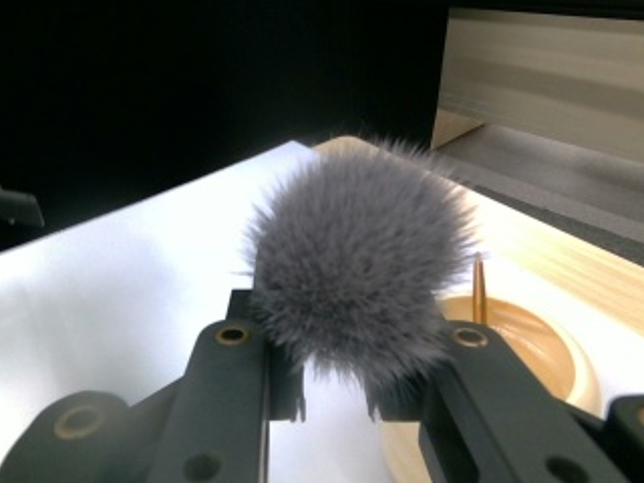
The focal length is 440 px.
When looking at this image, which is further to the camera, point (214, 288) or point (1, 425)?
point (214, 288)

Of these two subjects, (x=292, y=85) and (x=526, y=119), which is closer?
(x=292, y=85)

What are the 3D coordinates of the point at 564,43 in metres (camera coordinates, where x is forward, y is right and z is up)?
(1.322, 0.700, 0.576)

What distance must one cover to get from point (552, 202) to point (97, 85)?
1.479 meters

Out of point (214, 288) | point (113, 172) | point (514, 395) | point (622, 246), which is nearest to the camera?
point (514, 395)

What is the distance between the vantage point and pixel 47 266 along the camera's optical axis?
473 millimetres

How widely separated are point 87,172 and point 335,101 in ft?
2.383

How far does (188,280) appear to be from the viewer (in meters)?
0.434

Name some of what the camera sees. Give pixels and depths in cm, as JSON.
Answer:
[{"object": "cup", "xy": [534, 349], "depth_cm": 24.6}]

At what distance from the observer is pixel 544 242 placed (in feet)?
1.528

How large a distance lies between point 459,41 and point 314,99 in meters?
0.664

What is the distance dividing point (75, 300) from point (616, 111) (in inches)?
57.16

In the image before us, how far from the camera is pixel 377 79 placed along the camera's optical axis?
133.8cm

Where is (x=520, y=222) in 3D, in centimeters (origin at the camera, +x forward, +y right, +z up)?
(49.6, 21.5, 2.1)

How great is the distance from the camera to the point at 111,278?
1.462 feet

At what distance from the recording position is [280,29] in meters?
1.104

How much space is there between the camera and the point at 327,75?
1253mm

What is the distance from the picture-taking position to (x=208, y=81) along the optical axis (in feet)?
3.382
